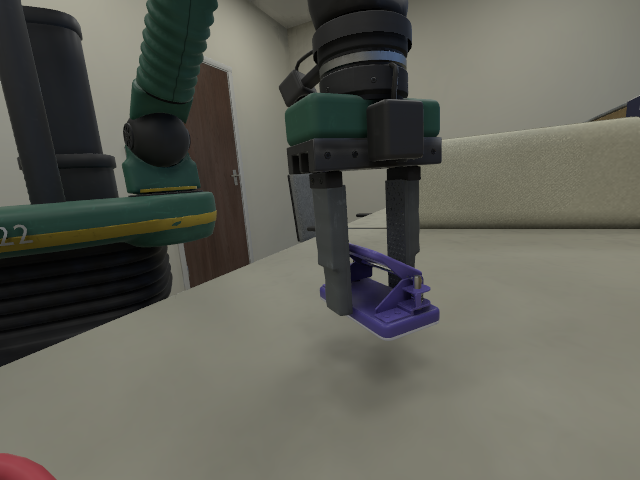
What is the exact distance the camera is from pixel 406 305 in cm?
22.3

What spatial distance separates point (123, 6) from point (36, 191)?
7.603 feet

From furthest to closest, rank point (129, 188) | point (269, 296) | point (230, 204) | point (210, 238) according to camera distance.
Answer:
point (230, 204) > point (210, 238) > point (129, 188) > point (269, 296)

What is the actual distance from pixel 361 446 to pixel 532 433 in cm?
9.9

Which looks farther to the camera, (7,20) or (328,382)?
(7,20)

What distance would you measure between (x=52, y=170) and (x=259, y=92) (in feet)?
10.625

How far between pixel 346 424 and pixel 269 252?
3.488 metres

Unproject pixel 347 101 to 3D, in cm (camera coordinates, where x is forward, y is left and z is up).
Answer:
(19.8, -1.7, 8.8)

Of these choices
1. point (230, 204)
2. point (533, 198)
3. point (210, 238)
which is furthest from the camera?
point (230, 204)

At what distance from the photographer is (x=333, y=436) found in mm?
188

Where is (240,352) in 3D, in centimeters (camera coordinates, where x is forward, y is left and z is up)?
(29.2, 7.4, -10.5)

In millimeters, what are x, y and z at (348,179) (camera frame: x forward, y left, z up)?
(3912, -358, 760)

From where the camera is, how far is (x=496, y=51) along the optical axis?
9.828 feet

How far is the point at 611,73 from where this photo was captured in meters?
2.674

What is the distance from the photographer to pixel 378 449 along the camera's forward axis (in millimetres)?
177

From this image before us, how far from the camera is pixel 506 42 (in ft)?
9.673

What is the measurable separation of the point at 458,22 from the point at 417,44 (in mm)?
408

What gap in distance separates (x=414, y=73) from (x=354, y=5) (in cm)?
369.5

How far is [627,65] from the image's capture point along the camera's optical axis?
8.600ft

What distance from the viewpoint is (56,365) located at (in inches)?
11.55

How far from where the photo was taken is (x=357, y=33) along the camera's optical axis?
19.4 centimetres

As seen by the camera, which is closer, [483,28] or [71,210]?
[71,210]
